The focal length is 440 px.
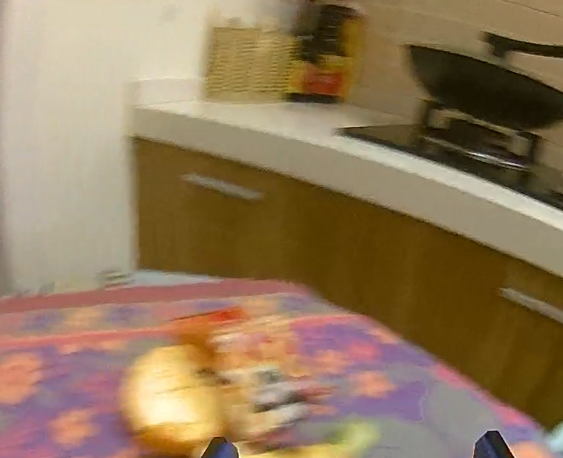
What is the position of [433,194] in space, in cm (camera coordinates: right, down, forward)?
(16.2, -4.1, 46.2)

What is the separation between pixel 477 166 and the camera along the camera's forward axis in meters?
0.554

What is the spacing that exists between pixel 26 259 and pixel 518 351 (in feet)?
2.313

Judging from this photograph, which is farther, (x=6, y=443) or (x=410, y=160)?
(x=410, y=160)

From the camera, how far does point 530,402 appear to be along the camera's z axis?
1.489ft

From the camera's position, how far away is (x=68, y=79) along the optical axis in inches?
23.09

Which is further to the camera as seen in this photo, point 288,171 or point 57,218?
point 57,218

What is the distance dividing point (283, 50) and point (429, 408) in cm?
76.1

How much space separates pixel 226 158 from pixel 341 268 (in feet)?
0.741

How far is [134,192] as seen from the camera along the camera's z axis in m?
0.770

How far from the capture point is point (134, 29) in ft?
2.136

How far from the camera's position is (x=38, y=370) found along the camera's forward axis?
281 millimetres

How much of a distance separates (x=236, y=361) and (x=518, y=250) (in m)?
0.324

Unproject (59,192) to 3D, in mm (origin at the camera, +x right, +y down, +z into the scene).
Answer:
(-350, -74, 638)

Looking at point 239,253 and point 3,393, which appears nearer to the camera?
point 3,393

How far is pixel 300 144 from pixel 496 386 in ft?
1.279

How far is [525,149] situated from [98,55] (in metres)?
0.708

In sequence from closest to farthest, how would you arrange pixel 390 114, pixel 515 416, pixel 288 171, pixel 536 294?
pixel 515 416, pixel 536 294, pixel 288 171, pixel 390 114

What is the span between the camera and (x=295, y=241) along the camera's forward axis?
59.8cm

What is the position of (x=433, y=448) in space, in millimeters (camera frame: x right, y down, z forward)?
(95, 137, 243)

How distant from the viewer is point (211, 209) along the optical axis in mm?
671

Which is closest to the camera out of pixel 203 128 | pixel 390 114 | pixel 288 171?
pixel 288 171

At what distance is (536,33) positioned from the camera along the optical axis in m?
0.812
